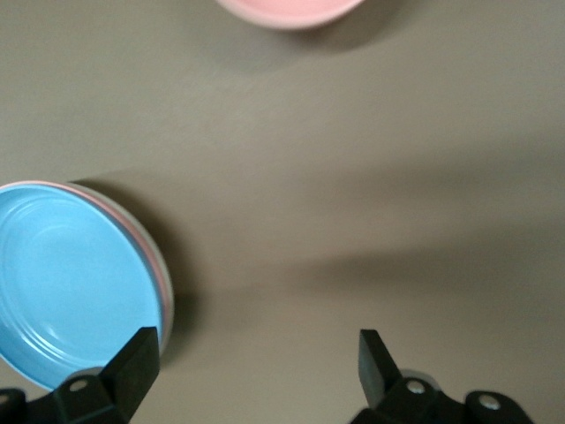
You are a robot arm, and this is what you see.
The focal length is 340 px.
0.07 m forward along the gripper axis — would that still leave it short of the blue plate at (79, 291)?
Options: No | Yes
Yes
0.03 m forward along the gripper axis — would that still leave it short of the small pink bowl at (274, 13)?
Options: No | Yes
Yes
What lateral offset do the fingertips have to make up to be aligned with the small pink bowl at (274, 13)?
0.005 m right
Looking at this frame, should the TCP go left to align with the blue plate?
Options: No | Yes
Yes
in gripper frame, up/down to the small pink bowl at (274, 13)?
Options: 0.176 m down | 0.176 m up
0.176 m up
